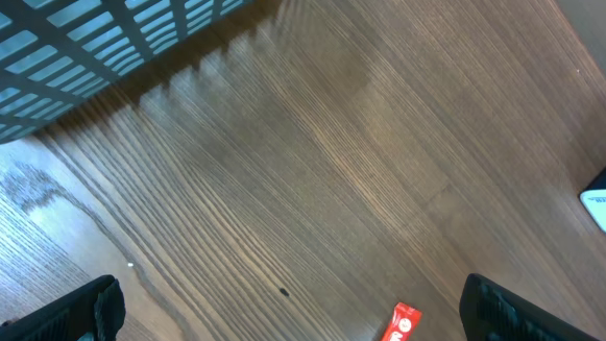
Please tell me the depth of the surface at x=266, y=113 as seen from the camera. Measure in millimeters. ~379 mm
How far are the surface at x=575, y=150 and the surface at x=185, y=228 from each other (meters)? ~0.525 m
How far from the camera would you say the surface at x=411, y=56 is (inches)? ~16.5 in
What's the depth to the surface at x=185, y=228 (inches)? ~14.1 in
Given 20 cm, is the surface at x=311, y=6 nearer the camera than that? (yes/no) No
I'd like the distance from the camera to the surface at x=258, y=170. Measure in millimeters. ~377 mm
